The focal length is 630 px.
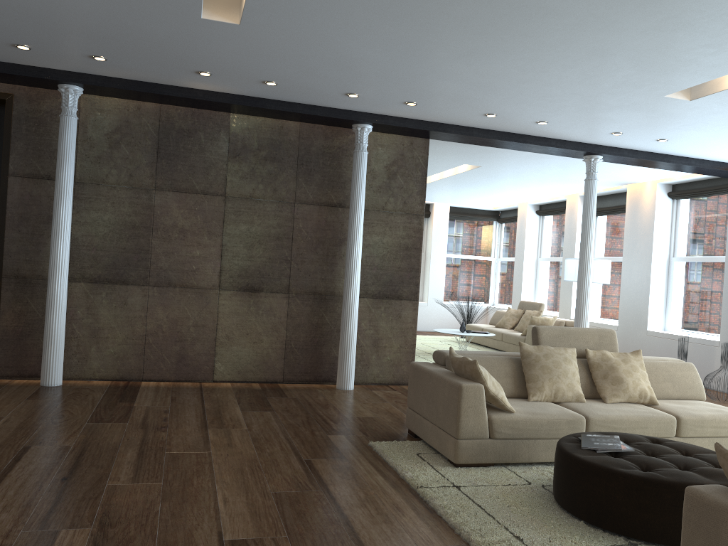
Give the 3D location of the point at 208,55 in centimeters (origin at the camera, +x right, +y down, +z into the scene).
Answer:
(-129, -180, 522)

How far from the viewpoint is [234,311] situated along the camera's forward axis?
6818 mm

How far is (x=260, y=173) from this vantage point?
22.5ft

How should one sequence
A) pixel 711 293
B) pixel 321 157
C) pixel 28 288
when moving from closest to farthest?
pixel 28 288
pixel 321 157
pixel 711 293

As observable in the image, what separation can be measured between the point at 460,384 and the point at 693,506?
2038mm

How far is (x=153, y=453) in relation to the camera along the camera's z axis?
4.17 metres

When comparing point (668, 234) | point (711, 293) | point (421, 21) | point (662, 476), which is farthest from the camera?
point (668, 234)

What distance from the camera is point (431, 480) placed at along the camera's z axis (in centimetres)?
393

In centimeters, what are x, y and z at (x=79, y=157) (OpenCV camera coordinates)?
(-287, -117, 637)

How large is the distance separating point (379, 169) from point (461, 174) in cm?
345

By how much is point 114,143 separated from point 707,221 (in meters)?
8.21

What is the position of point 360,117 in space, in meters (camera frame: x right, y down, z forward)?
(-0.04, -1.65, 6.72)

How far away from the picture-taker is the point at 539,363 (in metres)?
4.93

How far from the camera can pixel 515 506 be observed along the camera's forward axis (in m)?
3.57

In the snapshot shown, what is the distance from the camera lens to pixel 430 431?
465 centimetres

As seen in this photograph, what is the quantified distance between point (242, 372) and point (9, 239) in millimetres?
2663

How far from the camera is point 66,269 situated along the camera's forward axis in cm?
611

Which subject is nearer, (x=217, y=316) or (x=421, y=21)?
(x=421, y=21)

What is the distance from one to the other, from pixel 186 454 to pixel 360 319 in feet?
10.8

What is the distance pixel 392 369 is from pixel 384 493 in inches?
142

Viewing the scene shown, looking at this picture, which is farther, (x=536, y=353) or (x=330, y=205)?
(x=330, y=205)

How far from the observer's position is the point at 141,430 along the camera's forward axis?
4720 millimetres

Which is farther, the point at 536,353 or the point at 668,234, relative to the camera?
the point at 668,234
